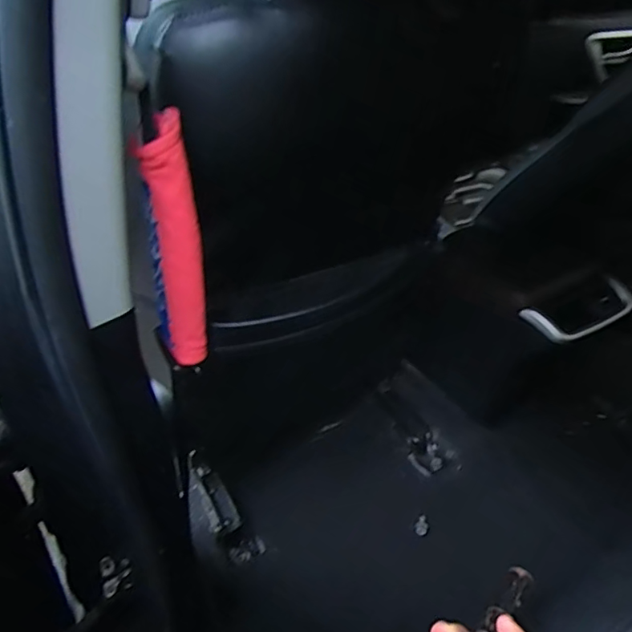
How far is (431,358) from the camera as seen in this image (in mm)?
1235

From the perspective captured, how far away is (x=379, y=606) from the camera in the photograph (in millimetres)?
894

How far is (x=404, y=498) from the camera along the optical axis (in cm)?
104.5

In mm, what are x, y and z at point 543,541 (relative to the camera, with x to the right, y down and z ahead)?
(375, 372, 875)

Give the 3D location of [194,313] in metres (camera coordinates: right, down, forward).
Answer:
(-0.111, -0.002, 0.484)

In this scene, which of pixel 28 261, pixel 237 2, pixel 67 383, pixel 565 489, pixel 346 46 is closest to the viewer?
pixel 28 261

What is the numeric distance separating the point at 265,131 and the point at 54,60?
0.987 ft

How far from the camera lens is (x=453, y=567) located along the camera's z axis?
36.40 inches

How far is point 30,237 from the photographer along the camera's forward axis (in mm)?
343

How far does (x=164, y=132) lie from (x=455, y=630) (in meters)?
0.411

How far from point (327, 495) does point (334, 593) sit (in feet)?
0.586

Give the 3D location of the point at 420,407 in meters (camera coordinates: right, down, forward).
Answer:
(0.236, 0.207, 1.199)

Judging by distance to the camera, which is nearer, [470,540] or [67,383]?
[67,383]

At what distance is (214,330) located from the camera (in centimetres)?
73.0

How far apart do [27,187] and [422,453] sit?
96.7cm

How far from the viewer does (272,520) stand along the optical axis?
1.004m

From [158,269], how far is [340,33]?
12.80 inches

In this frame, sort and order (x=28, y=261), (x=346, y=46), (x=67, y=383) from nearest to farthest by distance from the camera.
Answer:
(x=28, y=261)
(x=67, y=383)
(x=346, y=46)

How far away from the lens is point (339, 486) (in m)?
1.054

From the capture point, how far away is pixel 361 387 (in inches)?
44.81

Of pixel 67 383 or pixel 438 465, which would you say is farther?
pixel 438 465

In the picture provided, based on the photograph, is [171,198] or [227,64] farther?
[227,64]

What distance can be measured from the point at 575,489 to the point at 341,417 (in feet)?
1.539
